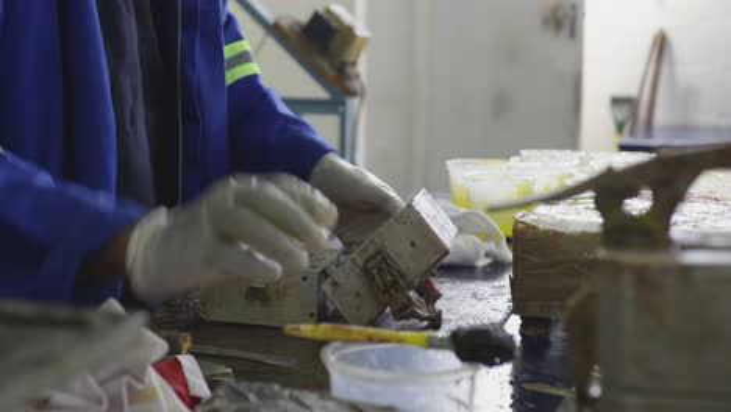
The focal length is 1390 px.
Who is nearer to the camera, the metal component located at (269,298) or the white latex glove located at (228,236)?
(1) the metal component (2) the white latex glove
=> (2) the white latex glove
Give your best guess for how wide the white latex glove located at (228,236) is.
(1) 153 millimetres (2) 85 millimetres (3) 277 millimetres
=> (2) 85 millimetres
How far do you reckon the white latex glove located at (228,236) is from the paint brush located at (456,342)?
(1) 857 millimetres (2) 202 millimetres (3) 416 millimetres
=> (2) 202 millimetres
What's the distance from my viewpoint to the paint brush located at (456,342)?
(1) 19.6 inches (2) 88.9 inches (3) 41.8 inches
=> (3) 41.8 inches
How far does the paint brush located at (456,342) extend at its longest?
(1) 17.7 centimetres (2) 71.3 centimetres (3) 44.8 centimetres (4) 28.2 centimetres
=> (1) 17.7 centimetres
